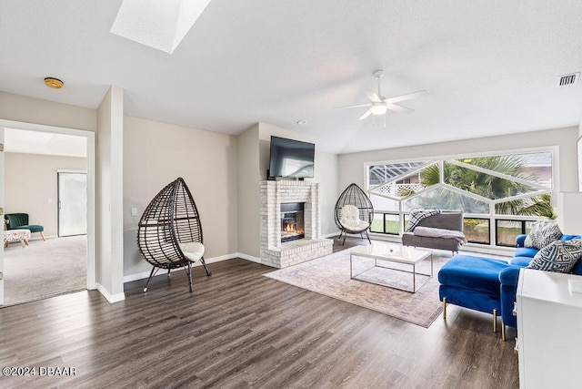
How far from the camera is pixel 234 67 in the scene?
3213mm

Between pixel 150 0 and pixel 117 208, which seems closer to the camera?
pixel 150 0

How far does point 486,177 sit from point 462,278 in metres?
4.01

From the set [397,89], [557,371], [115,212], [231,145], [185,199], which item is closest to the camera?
[557,371]

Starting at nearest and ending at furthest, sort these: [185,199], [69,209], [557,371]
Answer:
[557,371] → [185,199] → [69,209]

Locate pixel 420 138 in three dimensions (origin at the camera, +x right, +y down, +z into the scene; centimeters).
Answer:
(291, -127, 575)

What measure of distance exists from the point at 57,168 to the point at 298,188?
768 cm

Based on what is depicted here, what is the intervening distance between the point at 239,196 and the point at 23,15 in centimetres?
369

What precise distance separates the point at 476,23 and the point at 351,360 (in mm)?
3285

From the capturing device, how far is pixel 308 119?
5.02 meters

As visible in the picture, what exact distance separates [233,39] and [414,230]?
4900mm

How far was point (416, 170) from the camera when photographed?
641 cm

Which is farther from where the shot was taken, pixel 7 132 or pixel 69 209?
pixel 69 209

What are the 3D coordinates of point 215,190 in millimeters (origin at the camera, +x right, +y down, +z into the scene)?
(-1465, -71, 5000)

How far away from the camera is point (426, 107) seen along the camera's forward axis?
172 inches

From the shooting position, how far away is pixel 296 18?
2525 millimetres

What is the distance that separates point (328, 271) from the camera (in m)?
4.28

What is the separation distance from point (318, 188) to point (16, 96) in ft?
15.7

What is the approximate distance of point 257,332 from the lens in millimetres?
2438

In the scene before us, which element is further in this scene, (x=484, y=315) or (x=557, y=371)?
(x=484, y=315)

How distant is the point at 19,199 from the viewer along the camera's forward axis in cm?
715

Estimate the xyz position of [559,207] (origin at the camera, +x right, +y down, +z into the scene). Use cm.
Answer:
(171, 8, 163)

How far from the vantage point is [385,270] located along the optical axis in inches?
168
